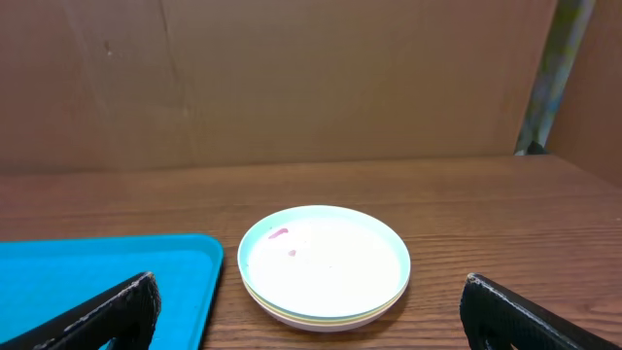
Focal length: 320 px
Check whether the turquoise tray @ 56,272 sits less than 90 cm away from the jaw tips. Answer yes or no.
Yes.
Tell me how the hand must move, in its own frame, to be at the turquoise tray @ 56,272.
Left: 29.3 cm, down: 18.4 cm and forward: 20.8 cm.
